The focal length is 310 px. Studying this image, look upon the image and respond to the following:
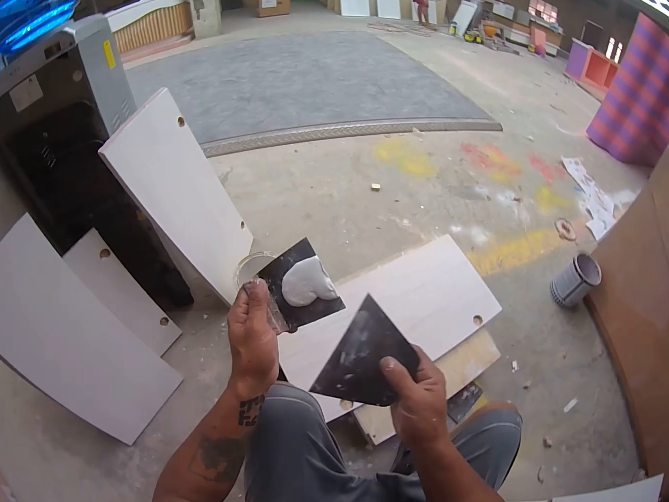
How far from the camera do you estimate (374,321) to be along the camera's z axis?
0.34 meters

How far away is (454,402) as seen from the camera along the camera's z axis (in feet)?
2.66

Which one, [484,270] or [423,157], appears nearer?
[484,270]

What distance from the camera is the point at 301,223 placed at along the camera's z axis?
1242 mm

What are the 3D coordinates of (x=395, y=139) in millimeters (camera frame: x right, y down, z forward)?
(349, -627, 1633)

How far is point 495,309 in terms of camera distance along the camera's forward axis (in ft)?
2.83

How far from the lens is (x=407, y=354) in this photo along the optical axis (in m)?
0.34

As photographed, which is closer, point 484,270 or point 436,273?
point 436,273

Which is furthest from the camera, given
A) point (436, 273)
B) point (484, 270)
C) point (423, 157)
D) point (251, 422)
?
point (423, 157)

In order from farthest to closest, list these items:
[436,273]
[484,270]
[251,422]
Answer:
[484,270] → [436,273] → [251,422]

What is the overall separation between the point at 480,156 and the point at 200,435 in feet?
6.12

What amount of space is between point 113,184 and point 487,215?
1474 millimetres

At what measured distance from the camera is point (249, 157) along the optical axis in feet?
4.95

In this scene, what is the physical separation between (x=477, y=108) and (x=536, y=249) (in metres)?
1.37

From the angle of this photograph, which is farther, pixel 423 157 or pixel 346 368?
pixel 423 157

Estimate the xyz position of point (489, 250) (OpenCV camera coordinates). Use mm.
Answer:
(667, -1, 1192)

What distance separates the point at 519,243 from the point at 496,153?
2.456 feet

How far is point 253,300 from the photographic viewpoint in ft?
1.14

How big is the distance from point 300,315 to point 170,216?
0.53 meters

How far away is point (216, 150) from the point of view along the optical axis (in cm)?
152.4

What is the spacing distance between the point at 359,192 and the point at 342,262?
1.604ft

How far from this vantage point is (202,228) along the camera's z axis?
2.752 feet

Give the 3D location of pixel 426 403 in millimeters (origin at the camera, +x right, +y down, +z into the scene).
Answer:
(105, 169, 299)
